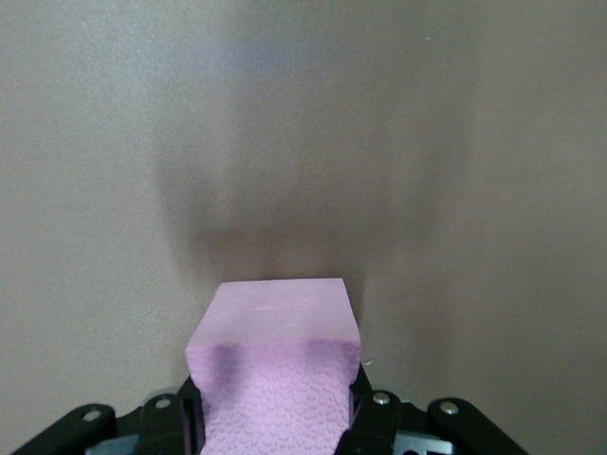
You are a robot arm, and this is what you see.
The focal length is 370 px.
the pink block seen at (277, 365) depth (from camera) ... 0.119 meters.
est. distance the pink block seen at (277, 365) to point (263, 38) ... 0.133 meters.
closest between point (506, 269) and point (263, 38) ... Point (263, 38).
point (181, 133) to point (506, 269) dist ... 0.181 meters.
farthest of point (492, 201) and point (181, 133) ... Point (492, 201).
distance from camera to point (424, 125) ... 0.176 meters.
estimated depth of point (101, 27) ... 0.147 meters.
